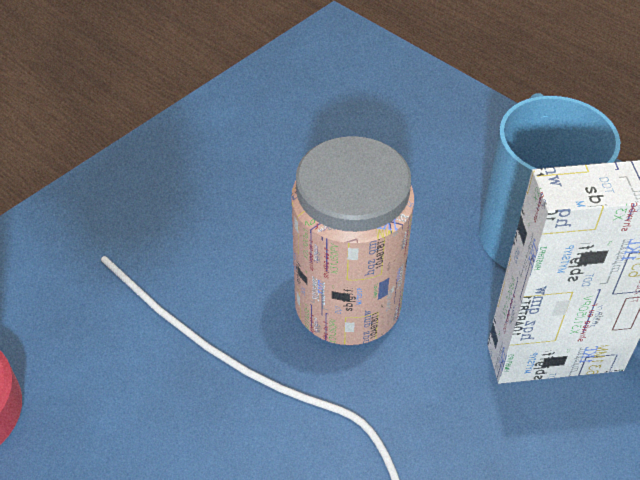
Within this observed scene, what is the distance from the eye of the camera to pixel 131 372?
641 millimetres

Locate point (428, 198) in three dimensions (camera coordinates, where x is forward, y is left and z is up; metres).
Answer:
(0.748, -0.089, 0.034)

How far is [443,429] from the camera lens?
0.613 meters

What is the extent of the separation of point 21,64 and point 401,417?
148.0 centimetres

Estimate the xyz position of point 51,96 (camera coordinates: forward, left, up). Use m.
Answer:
(1.789, 0.529, 0.283)

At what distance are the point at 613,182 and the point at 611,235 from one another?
3.1 centimetres

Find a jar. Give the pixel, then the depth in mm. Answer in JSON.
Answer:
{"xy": [351, 238], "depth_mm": 561}

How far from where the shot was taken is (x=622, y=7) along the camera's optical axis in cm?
197.8

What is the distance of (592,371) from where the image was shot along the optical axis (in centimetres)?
63.7

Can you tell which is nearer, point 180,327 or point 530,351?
point 530,351

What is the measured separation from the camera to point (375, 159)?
58.0 centimetres

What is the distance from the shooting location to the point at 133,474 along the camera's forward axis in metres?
0.592

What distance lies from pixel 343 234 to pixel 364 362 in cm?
12.6

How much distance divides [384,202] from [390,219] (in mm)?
12

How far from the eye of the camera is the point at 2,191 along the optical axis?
162.5cm

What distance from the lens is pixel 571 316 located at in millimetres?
580

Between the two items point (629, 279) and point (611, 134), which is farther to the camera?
point (611, 134)

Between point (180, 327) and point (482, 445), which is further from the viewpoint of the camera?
point (180, 327)
